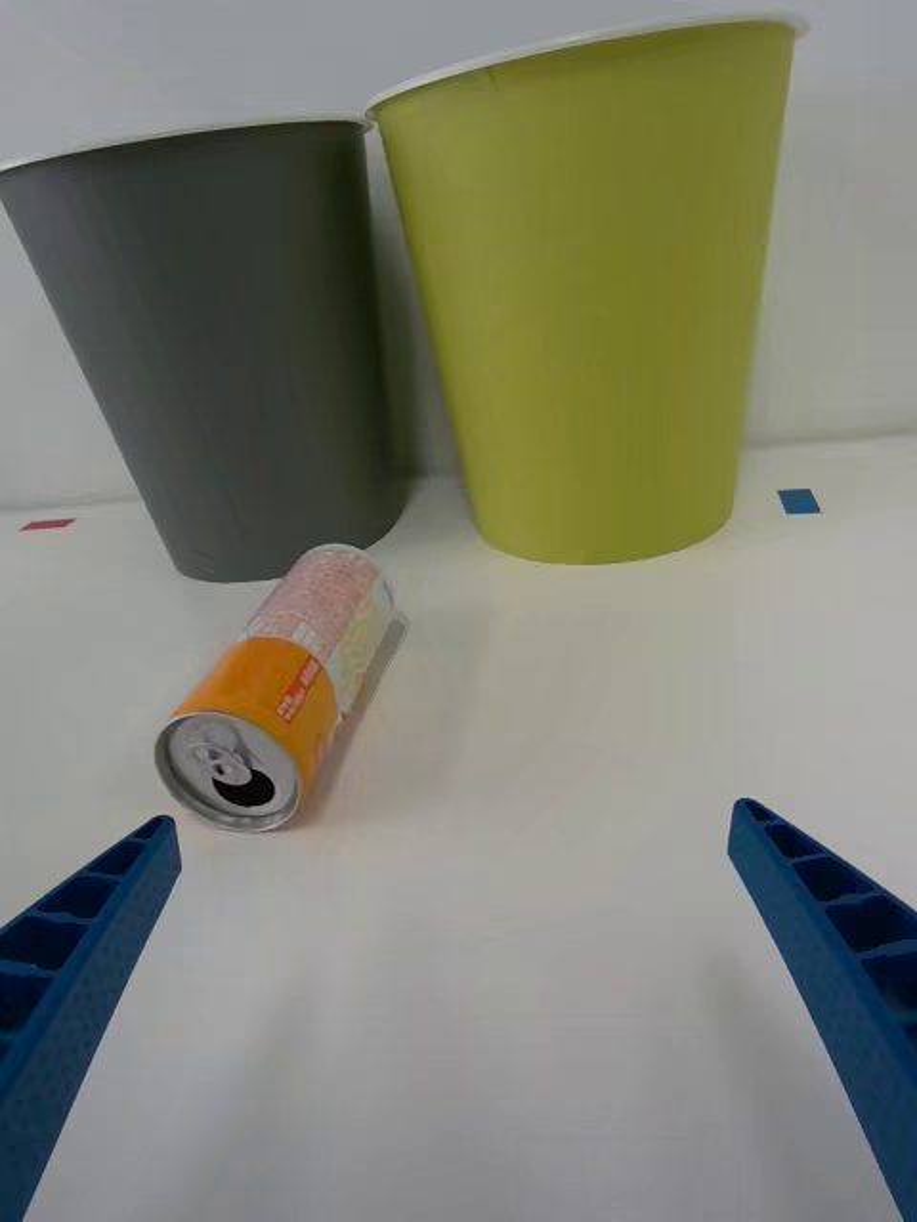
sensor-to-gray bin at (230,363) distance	382 mm
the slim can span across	52 mm
